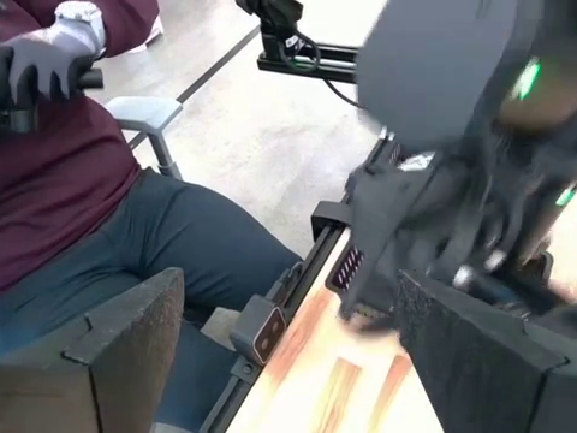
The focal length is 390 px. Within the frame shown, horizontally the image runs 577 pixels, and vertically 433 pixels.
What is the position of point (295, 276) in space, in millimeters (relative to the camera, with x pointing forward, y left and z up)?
(400, -6, -61)

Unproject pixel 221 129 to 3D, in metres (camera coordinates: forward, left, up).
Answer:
(1.987, 0.347, 0.448)

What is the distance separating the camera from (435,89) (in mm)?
134

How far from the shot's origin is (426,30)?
0.446 feet

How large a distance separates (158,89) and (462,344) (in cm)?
252.9

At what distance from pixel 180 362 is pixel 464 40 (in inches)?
20.95

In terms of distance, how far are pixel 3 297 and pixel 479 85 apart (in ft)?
2.453

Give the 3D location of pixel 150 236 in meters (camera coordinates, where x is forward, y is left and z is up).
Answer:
(0.691, 0.252, -0.036)

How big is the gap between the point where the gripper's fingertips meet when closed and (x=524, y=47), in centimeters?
9.8

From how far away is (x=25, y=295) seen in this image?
606mm

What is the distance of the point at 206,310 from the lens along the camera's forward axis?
74.0 centimetres

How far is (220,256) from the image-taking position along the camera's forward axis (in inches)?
26.45

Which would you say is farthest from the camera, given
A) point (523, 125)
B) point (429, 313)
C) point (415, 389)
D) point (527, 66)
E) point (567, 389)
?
point (415, 389)

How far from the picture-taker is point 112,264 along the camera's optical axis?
665 millimetres

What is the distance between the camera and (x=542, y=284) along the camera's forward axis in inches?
8.26

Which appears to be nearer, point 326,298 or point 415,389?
point 415,389

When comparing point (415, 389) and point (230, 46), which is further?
point (230, 46)

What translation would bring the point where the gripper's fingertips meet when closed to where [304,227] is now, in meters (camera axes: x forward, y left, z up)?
(1.408, -0.058, -0.025)

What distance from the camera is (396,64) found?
0.472ft

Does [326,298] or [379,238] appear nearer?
[379,238]

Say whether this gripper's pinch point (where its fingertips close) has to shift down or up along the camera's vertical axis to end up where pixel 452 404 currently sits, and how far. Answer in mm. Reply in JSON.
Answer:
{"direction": "down", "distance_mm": 20}

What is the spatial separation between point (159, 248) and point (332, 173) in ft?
3.623

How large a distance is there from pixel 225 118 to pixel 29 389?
2.094m

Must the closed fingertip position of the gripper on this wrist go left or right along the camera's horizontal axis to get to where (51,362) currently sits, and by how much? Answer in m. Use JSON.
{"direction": "left", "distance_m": 0.035}

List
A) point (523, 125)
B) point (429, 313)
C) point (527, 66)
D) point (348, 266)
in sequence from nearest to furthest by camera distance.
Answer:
point (429, 313) < point (527, 66) < point (523, 125) < point (348, 266)

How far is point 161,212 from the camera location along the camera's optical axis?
705 millimetres

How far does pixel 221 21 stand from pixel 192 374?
2.838 m
